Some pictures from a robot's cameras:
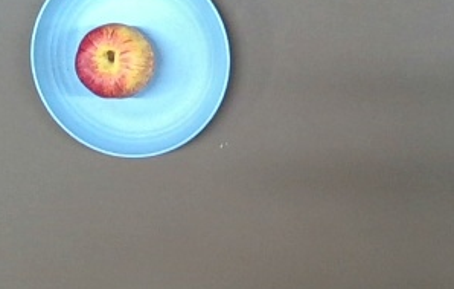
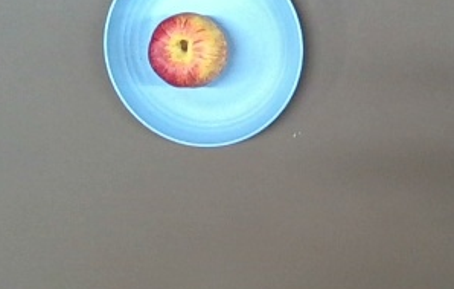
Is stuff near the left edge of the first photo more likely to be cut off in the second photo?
no

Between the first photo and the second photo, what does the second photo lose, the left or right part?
right

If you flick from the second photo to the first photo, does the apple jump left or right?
left

